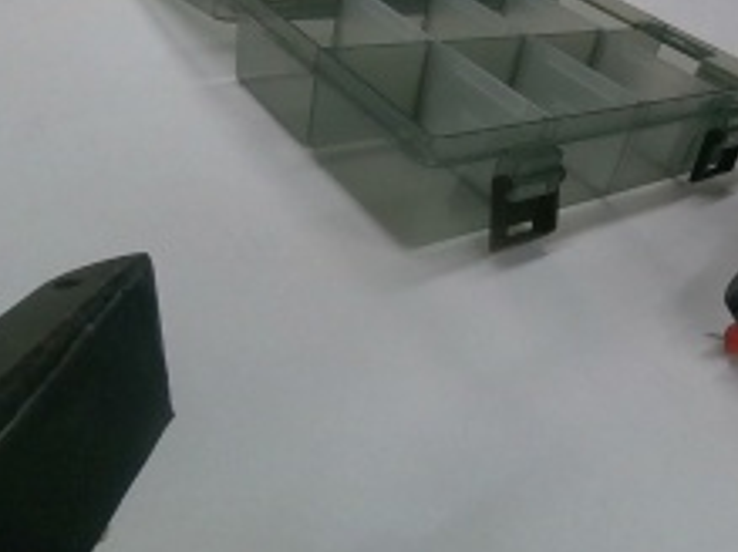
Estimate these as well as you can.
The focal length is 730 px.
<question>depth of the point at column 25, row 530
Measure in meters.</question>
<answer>0.063 meters or so.</answer>
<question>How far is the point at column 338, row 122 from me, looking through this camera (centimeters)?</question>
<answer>Roughly 23.7 centimeters from the viewpoint.</answer>
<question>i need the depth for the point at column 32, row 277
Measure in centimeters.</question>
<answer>Around 19.1 centimeters.</answer>
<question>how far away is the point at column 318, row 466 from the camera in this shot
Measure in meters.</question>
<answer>Around 0.161 meters.</answer>
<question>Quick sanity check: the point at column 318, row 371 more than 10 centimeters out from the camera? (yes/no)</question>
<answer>Yes</answer>
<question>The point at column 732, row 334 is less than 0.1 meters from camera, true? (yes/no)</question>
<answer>No</answer>
